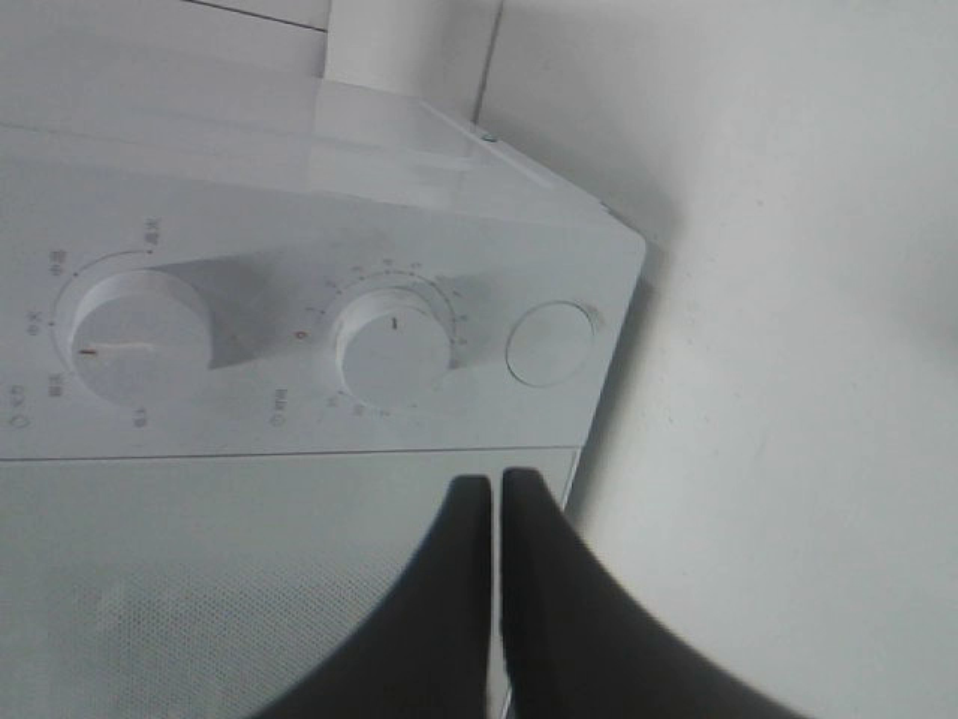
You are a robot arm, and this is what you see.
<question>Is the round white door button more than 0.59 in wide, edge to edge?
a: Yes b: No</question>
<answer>a: Yes</answer>
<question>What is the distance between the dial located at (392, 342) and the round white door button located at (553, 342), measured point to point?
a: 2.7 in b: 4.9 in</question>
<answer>a: 2.7 in</answer>
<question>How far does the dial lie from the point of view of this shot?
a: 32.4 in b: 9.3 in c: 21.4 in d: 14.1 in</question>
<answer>b: 9.3 in</answer>
